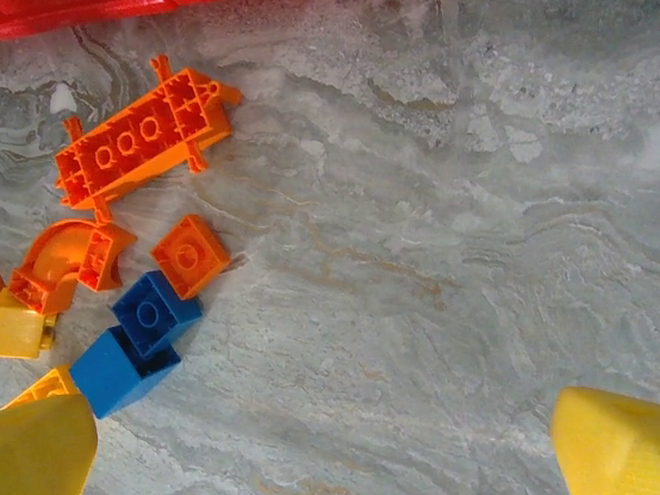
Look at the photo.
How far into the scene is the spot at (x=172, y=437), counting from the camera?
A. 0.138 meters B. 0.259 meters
B
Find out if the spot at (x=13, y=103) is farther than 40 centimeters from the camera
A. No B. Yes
A
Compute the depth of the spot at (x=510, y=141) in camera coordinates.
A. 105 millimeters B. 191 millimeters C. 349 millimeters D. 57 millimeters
B
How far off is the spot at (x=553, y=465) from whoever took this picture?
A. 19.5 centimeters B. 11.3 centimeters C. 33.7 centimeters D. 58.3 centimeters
A
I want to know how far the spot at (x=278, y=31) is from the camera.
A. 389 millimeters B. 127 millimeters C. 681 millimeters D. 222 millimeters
D
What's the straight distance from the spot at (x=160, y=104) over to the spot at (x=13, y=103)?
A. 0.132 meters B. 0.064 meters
A
